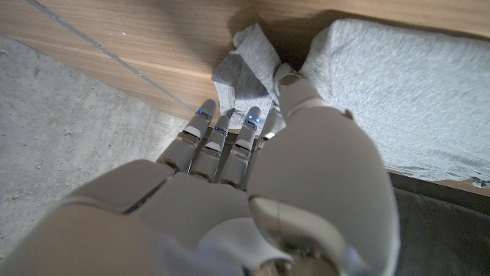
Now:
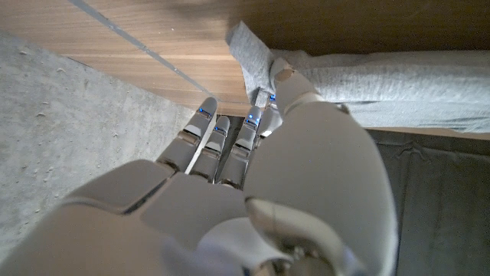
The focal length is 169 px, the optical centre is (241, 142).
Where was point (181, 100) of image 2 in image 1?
[157, 104]
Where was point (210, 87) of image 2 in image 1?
[181, 98]
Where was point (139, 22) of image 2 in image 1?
[84, 18]
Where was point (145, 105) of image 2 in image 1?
[112, 104]
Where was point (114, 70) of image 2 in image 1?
[74, 62]
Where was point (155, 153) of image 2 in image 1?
[117, 157]
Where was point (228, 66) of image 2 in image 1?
[195, 82]
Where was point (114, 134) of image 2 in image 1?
[67, 132]
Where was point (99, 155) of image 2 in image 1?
[43, 154]
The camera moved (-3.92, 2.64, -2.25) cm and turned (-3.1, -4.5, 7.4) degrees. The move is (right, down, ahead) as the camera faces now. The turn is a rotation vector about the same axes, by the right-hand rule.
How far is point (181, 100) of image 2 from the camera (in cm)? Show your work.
In image 1: (157, 104)
Lens distortion: small
With the camera's turn undone = (157, 104) rotated by (3.1, 4.5, -7.4) degrees = (167, 106)
Shift in x = 167 - 181 = -14 px
Pixels from centre = 167 - 241 = -74 px
Depth = (focal length * move right - pixels from centre * move ahead) / shift = (169 * (-3.92) - (-74) * (-2.25)) / (-14) = (-662.48 - 166.5) / (-14) = -828.98 / (-14) = 59.2 cm
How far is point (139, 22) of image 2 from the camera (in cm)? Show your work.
In image 1: (84, 18)
Lens distortion: small, but non-square pixels can throw off triangulation
Depth: about 20.3 cm
